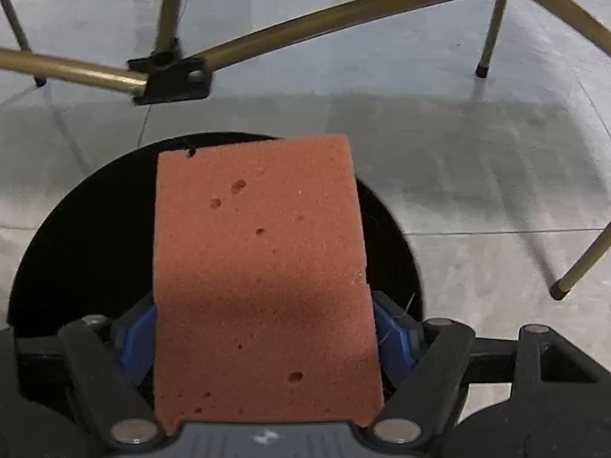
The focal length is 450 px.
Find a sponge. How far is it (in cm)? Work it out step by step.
Position in the image: (261, 293)
Edges: (153, 287), (364, 279)
Apparent span = sqrt((364 - 153)^2 + (287 - 279)^2) = 211 px
Real span: about 6.1 cm
Depth = focal length * real span / apparent span = 450 * 6.1 / 211 = 13.0 cm
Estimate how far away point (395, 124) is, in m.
0.646
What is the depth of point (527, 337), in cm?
7.9
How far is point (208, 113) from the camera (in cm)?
67.7
